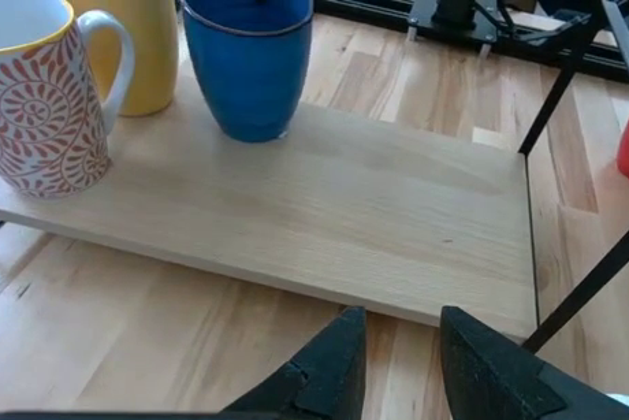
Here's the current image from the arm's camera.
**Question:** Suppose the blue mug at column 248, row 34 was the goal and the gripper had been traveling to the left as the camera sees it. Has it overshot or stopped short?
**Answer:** stopped short

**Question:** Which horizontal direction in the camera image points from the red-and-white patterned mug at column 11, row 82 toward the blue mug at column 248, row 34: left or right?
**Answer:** right

